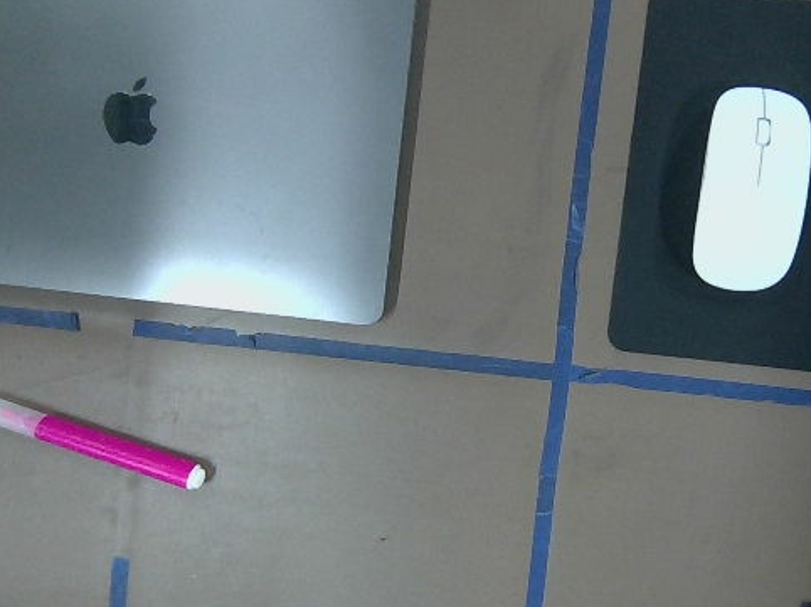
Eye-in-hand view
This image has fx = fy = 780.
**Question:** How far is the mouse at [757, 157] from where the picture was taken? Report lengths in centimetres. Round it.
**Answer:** Roughly 43 cm.

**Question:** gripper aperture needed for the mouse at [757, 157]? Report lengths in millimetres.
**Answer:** Roughly 59 mm.

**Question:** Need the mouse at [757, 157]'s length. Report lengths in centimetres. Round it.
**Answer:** Roughly 11 cm.

